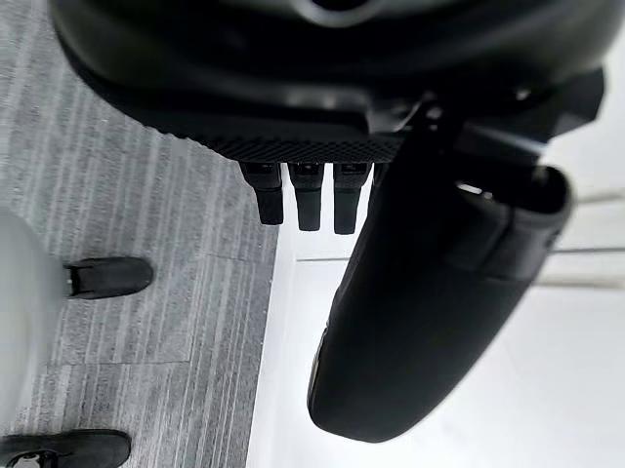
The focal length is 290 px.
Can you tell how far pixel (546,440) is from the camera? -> It's 8.9 inches away.
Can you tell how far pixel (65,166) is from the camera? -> It's 19.2 inches away.
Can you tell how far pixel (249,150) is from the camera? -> It's 2.9 inches away.
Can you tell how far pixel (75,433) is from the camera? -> It's 18.9 inches away.
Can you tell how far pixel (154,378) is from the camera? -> It's 21.7 inches away.
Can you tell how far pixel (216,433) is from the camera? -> It's 23.9 inches away.
